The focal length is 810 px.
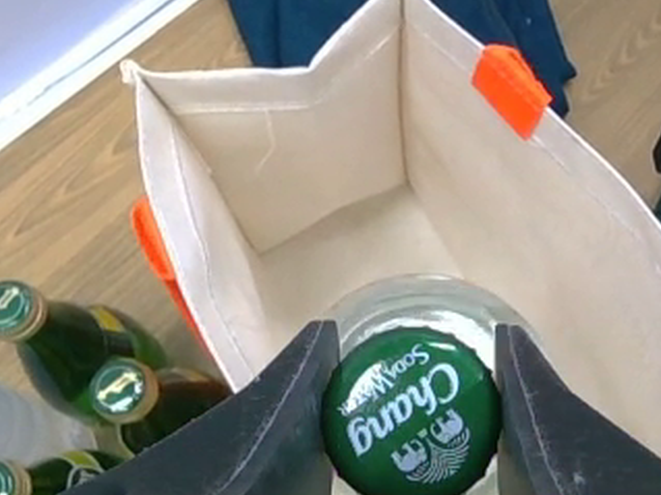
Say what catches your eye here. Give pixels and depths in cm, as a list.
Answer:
- beverage bottle [411,433]: 9.2 cm
- canvas bag [305,175]: 46.9 cm

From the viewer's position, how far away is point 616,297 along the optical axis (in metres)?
0.387

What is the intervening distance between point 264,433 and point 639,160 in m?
0.576

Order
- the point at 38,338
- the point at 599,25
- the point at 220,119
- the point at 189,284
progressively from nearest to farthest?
the point at 189,284 → the point at 220,119 → the point at 38,338 → the point at 599,25

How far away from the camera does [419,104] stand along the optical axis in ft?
1.470

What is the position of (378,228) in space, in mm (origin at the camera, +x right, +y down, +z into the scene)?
(36, -14, 602)

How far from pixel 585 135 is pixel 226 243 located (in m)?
0.340

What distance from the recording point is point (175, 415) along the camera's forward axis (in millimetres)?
432

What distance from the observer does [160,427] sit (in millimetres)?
429

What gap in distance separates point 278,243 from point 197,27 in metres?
0.220

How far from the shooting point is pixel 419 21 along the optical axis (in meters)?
0.377

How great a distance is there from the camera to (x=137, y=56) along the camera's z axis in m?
0.684

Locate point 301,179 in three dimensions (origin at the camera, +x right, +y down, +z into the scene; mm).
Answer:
(-15, -39, 471)

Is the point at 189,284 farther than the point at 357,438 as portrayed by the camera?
Yes

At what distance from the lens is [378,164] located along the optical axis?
0.526 metres

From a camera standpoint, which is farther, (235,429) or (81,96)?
(81,96)

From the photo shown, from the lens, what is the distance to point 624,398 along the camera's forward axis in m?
0.414

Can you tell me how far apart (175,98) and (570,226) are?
198mm
